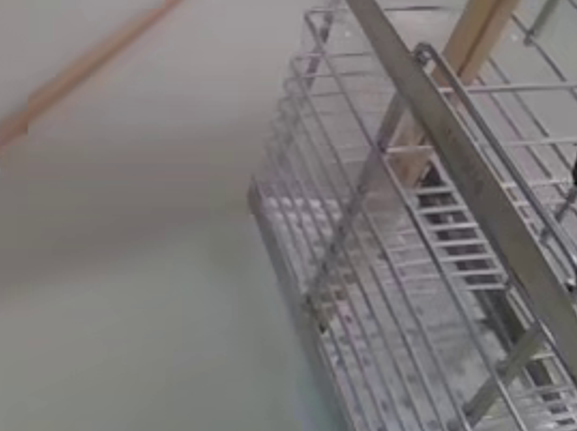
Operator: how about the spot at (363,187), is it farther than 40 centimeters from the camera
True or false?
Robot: False
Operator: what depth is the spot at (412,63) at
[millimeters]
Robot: Around 239 millimeters.
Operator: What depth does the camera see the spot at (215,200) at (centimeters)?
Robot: That's 36.0 centimeters.
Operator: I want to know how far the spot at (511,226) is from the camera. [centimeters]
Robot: 20.6 centimeters or so.
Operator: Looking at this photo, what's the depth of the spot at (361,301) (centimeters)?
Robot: Its depth is about 32.2 centimeters.
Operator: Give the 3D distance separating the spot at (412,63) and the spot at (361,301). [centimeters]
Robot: roughly 11.1 centimeters
